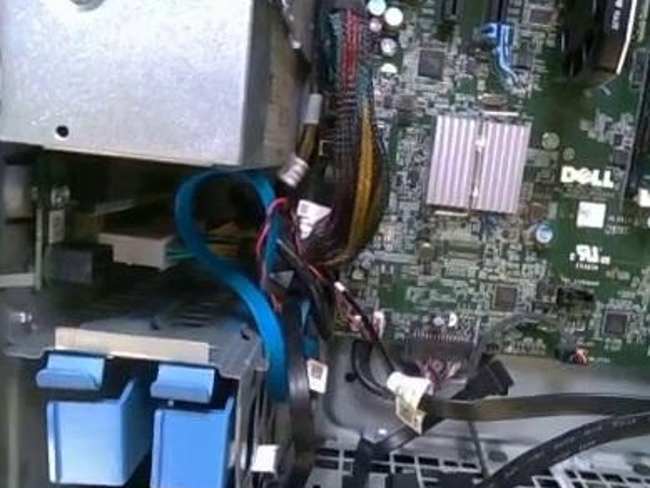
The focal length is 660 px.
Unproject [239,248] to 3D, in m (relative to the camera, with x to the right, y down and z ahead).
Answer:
(-0.033, 0.002, 0.264)

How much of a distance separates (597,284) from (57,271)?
0.799 ft

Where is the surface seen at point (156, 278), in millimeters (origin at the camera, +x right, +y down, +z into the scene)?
(-67, 14, 269)

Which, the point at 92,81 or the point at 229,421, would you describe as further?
the point at 229,421

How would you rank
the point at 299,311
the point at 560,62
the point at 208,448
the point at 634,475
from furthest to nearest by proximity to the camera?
the point at 634,475 > the point at 560,62 > the point at 299,311 > the point at 208,448

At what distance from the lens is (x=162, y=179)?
0.876 ft

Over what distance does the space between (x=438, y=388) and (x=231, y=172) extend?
0.149 metres

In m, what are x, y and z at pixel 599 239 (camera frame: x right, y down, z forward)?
(0.134, -0.002, 0.314)

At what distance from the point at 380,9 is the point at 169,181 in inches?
4.71

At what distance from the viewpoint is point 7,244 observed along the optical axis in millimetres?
194

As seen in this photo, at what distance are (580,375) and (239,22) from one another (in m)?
0.260

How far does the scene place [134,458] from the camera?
0.203 metres

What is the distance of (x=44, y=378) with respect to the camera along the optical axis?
0.187 m

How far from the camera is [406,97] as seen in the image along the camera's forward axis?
309mm

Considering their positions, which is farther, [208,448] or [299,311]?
[299,311]

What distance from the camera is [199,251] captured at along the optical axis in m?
0.249

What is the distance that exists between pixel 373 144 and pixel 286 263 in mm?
53

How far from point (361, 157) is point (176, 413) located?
10.8 centimetres

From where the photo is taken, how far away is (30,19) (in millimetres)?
171

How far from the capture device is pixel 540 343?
32.3 centimetres

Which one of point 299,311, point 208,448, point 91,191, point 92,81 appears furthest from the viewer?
point 299,311

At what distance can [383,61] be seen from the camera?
30.8 centimetres
